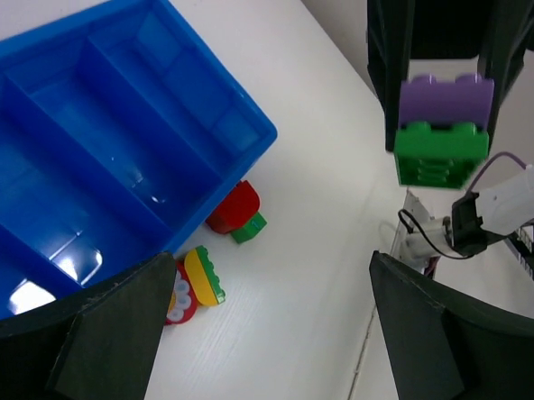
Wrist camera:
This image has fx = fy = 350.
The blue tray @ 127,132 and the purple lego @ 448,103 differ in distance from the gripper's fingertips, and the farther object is the blue tray.
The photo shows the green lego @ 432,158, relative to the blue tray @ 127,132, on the right.
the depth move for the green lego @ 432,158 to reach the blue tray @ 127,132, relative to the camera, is farther
